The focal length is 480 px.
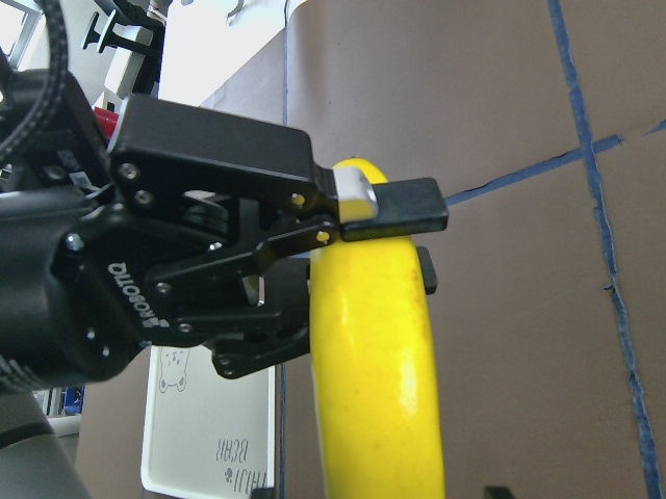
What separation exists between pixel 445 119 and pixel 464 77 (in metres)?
0.04

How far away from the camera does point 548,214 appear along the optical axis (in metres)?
0.40

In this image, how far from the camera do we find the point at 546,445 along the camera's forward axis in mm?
362

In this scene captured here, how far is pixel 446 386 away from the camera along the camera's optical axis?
436 millimetres

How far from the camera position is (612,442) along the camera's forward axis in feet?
1.09

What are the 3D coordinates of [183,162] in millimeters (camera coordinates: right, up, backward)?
(-49, 28, -156)

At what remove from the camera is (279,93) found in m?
0.76

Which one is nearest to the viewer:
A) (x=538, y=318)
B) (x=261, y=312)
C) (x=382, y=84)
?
(x=261, y=312)

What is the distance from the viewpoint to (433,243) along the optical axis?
47.9 cm

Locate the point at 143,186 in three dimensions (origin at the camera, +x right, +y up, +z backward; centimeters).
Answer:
(-6.5, 2.1, -16.3)

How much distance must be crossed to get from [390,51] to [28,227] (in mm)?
500

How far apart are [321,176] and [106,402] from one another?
1062mm

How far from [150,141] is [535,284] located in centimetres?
33.3

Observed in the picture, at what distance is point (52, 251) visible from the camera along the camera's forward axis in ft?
0.56

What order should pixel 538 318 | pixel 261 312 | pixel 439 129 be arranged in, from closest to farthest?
pixel 261 312, pixel 538 318, pixel 439 129

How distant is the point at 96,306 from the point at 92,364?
0.02 metres

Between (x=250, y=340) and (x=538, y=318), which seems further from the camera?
(x=538, y=318)

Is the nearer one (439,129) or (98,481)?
(439,129)

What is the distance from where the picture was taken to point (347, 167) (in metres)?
0.18

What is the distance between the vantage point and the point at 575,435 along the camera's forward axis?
0.35m

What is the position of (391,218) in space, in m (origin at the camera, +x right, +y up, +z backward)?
(0.021, 0.011, -0.177)

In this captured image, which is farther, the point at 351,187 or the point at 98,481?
the point at 98,481

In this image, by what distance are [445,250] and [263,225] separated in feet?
1.02
